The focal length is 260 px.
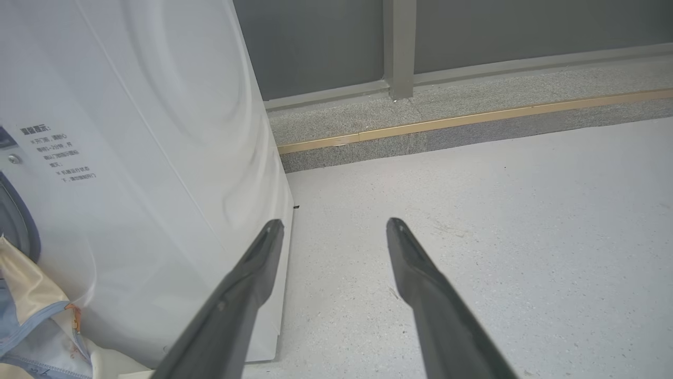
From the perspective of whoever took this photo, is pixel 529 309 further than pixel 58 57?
Yes

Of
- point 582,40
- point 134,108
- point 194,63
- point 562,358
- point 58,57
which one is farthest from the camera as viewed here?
point 582,40

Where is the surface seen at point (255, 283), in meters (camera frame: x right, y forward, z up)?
(-0.024, 0.079, -0.029)

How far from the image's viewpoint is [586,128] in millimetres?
945

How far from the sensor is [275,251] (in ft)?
0.307

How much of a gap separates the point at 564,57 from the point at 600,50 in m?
0.173

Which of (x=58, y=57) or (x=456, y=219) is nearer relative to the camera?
(x=58, y=57)

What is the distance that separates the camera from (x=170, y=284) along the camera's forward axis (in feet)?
0.953

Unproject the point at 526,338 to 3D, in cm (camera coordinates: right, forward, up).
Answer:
(34.9, 45.5, -27.3)

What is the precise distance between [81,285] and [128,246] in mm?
144

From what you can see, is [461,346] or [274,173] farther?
[274,173]

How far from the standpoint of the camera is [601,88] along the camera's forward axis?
0.927 m

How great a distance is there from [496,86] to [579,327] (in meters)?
0.908

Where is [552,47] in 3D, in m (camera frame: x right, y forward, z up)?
(0.895, 1.014, 0.582)

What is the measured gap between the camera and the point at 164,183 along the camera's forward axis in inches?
9.59

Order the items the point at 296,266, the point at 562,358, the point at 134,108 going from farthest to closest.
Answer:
the point at 296,266 > the point at 562,358 > the point at 134,108

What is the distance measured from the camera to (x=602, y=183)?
71.9 centimetres

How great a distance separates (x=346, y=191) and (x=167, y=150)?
2.121 feet

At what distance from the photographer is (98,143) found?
186 millimetres

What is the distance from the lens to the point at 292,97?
1.074 meters

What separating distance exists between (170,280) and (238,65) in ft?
1.268

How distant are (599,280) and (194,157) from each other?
778 mm

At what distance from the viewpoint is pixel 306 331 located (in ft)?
1.716
